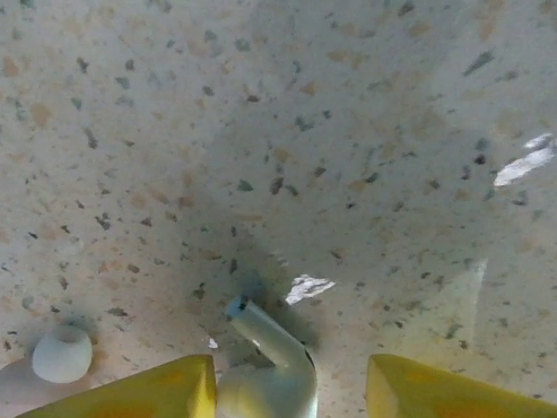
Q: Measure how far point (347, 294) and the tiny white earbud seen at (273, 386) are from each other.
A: roughly 0.9 inches
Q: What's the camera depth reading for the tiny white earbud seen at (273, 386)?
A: It's roughly 3.5 inches from the lens.
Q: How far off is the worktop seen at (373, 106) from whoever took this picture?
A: Its depth is about 2.8 inches.
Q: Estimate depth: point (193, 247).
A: Around 3.4 inches.
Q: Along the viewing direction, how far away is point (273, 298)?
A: Looks like 3.5 inches.
